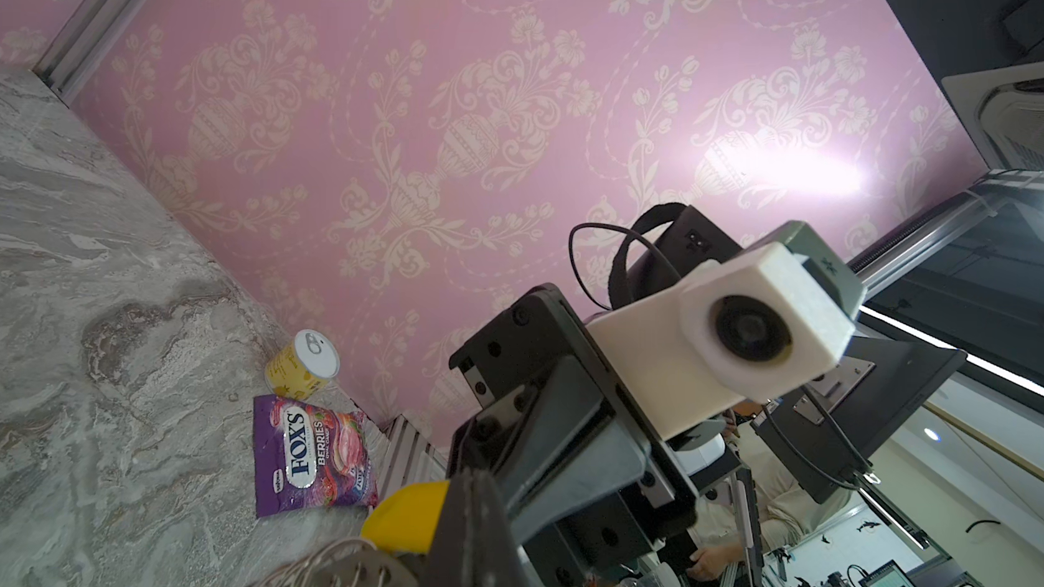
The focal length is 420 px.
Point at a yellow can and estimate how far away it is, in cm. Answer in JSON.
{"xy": [306, 363], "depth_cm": 55.2}
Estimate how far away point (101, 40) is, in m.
0.614
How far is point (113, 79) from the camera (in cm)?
64.2
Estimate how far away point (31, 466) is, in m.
0.326
